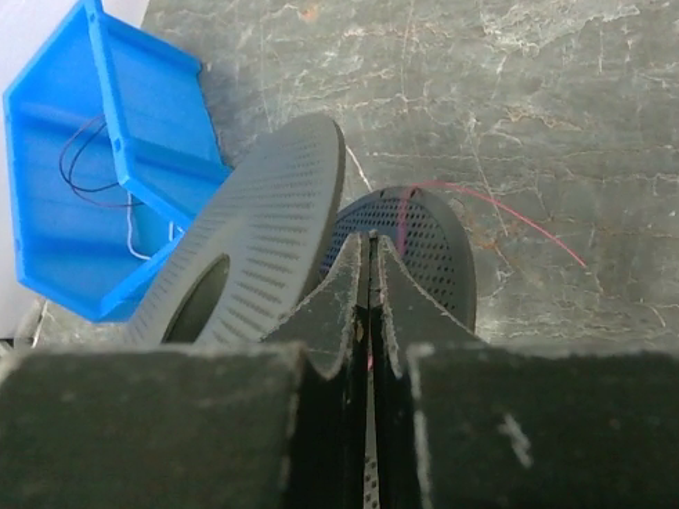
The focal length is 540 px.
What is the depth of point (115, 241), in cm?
50.4
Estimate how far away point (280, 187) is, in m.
0.21
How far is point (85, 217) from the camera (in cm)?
49.4
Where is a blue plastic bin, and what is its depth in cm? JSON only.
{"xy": [100, 71], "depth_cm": 41.5}
